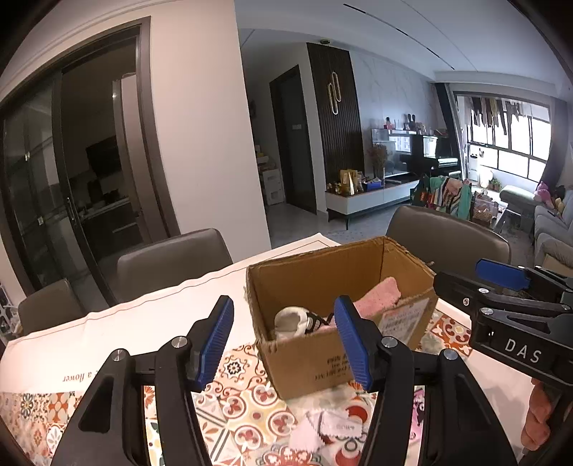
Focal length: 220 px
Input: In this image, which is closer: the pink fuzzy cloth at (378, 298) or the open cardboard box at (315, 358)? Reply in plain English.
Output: Of the open cardboard box at (315, 358) and the pink fuzzy cloth at (378, 298), the one nearer the lens is the open cardboard box.
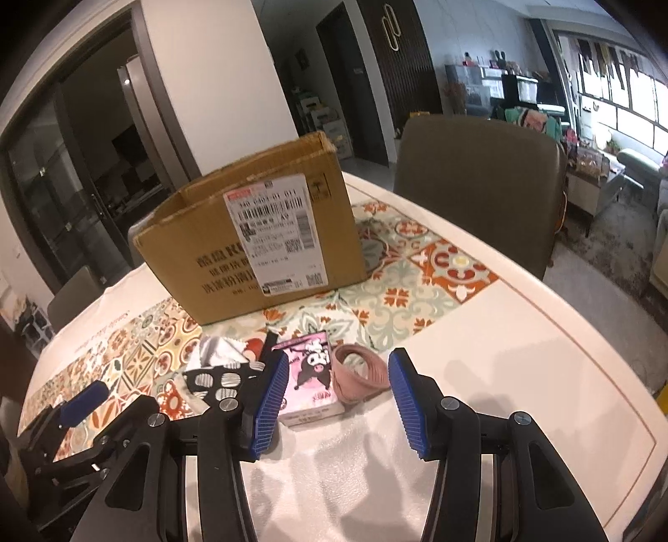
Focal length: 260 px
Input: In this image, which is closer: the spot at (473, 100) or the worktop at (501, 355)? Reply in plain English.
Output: Of the worktop at (501, 355) and the spot at (473, 100), the one nearer the lens is the worktop at (501, 355).
